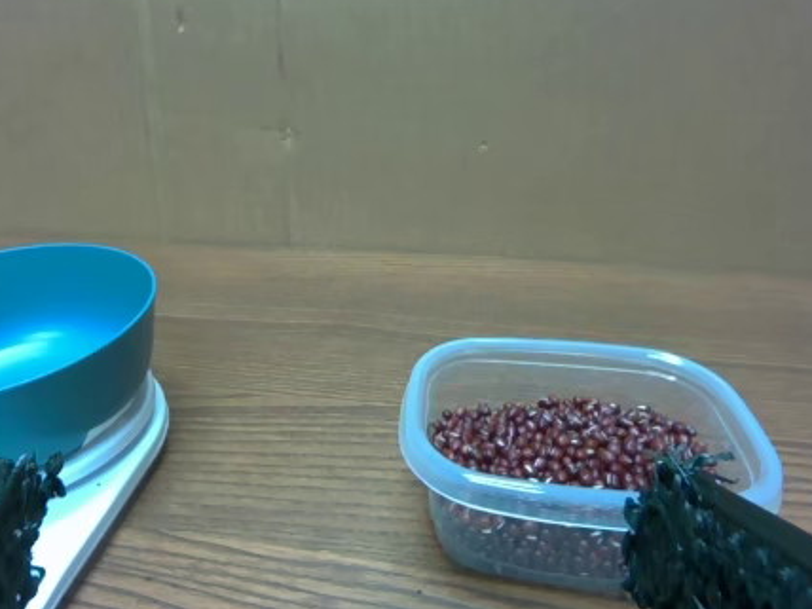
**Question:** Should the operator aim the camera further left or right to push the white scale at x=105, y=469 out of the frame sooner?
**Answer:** Right.

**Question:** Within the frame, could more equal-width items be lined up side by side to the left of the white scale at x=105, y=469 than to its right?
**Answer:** No.

